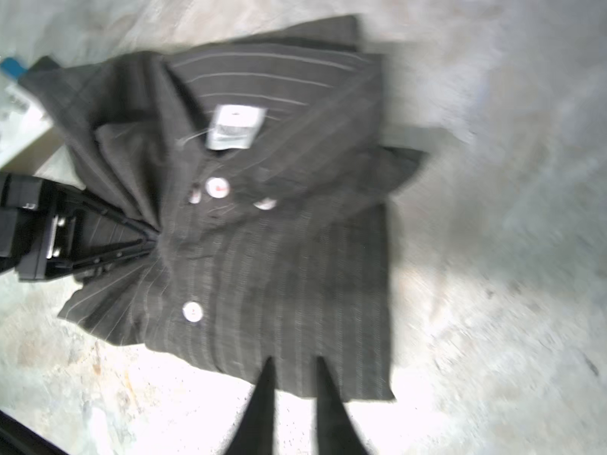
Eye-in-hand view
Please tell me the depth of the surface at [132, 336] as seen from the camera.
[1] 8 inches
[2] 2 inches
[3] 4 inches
[1]
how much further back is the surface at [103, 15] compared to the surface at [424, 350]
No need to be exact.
3 inches
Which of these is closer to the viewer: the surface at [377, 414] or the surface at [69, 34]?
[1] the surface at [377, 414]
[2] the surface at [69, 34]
[1]
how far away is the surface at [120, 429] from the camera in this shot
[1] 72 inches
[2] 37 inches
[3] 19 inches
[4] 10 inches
[4]
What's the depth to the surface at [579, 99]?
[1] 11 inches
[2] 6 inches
[2]
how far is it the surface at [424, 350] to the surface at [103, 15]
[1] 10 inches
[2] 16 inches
[2]
